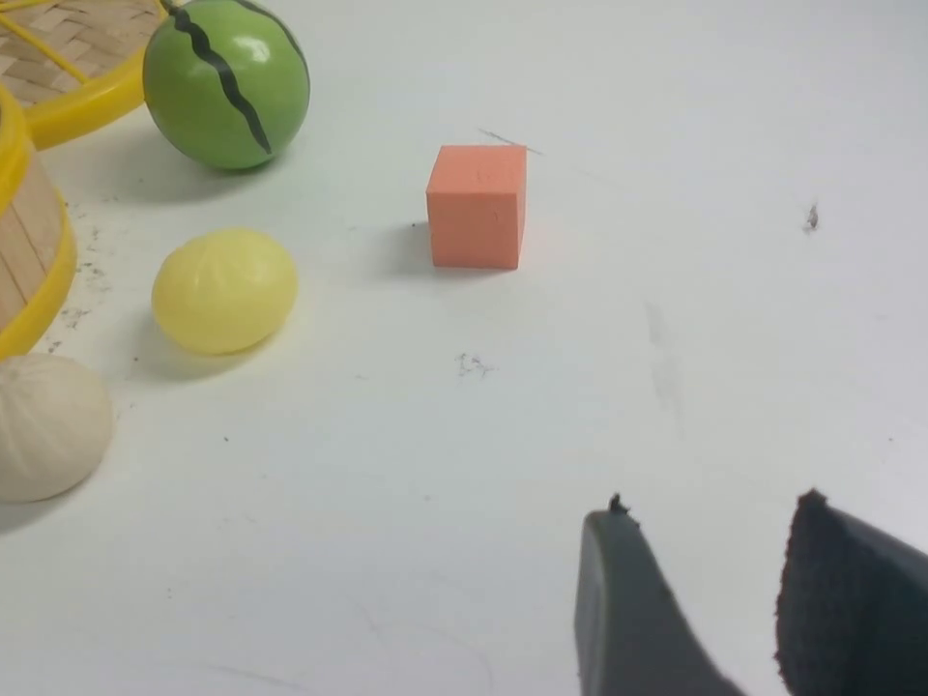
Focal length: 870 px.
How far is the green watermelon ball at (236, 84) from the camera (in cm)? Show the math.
Real size ≈ 7.1 cm
Endpoints: (144, 84), (309, 84)
Size in the image = 309 − 144 = 165 px
Depth = focal length × real size ÷ size in the image = 870 × 7.1 ÷ 165 = 37.4 cm
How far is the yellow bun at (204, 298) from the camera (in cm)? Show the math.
Real size ≈ 5.3 cm
Endpoints: (154, 315), (294, 268)
Size in the image = √((294 − 154)² + (315 − 268)²) = 148 px
Depth = focal length × real size ÷ size in the image = 870 × 5.3 ÷ 148 = 31.2 cm
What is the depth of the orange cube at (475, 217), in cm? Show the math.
Real size ≈ 4.5 cm
Endpoints: (474, 267), (477, 146)
Size in the image = √((477 − 474)² + (267 − 146)²) = 121 px
Depth = focal length × real size ÷ size in the image = 870 × 4.5 ÷ 121 = 32.4 cm
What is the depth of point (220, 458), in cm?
29.1
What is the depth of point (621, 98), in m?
0.415
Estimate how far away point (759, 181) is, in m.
0.352
